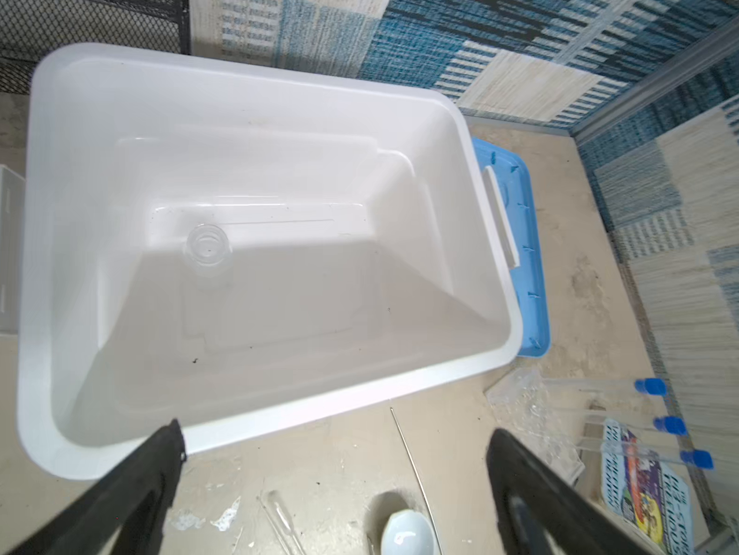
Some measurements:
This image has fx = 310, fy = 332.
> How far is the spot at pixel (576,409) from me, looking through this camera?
52.9 cm
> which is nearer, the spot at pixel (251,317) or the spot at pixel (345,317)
the spot at pixel (251,317)
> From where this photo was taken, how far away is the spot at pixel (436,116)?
31.1 cm
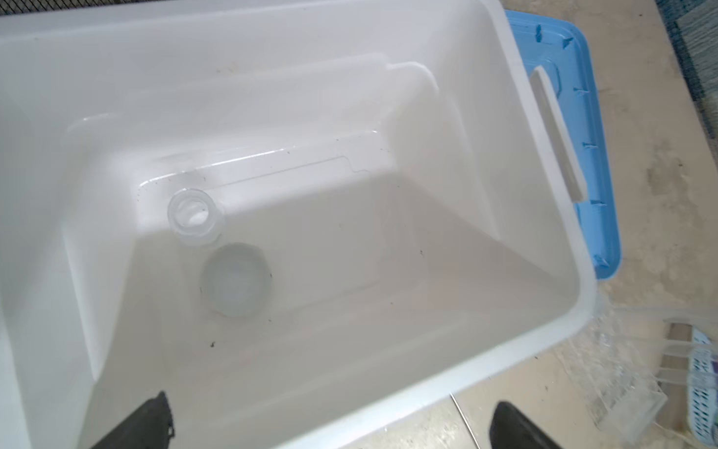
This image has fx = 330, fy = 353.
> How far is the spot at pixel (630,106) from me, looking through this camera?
52.8 cm
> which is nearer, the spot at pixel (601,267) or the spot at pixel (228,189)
the spot at pixel (228,189)
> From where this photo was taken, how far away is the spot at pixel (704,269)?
51.7 cm
